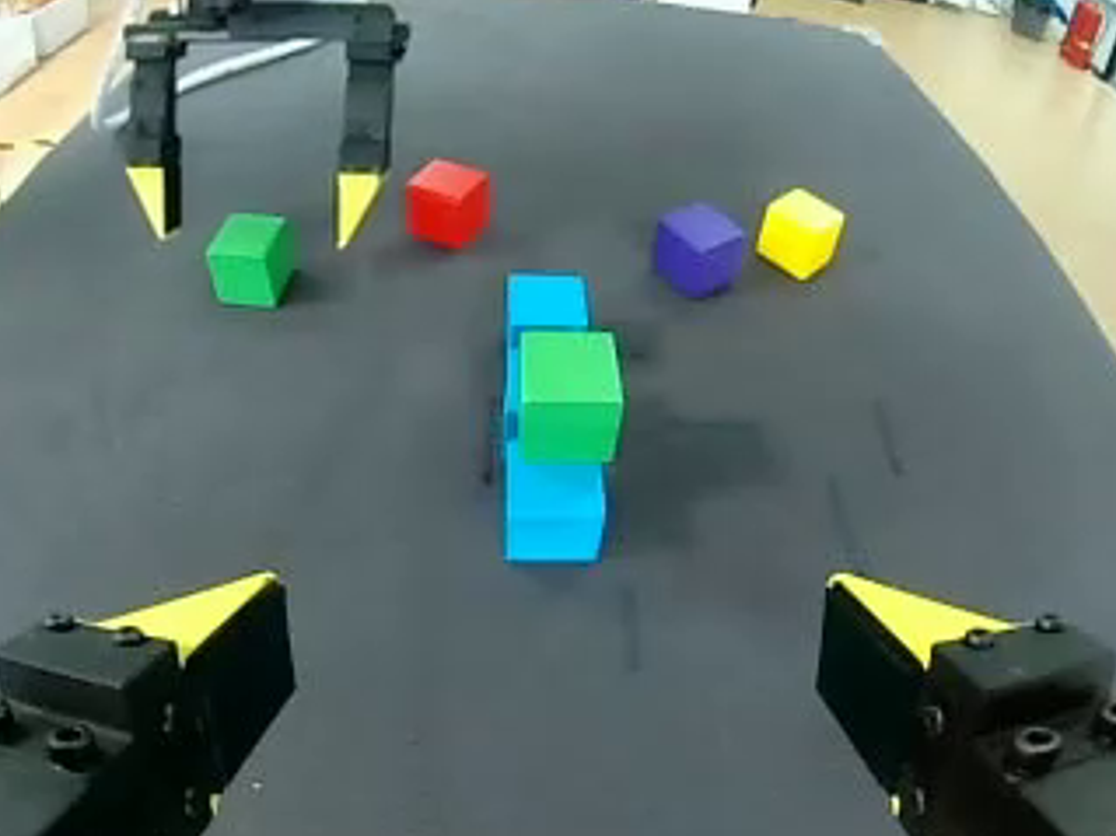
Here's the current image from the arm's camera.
the green cube @ (571, 372) camera depth (metres): 0.22
estimated width of the purple cube @ (694, 246) (metres): 0.04
width across the green cube @ (571, 372) (metres): 0.03
the yellow cube @ (806, 229) depth (metres): 0.35
object length the green cube @ (571, 372) (metres): 0.04
Euclidean the yellow cube @ (806, 229)–the purple cube @ (694, 246) (metres): 0.06
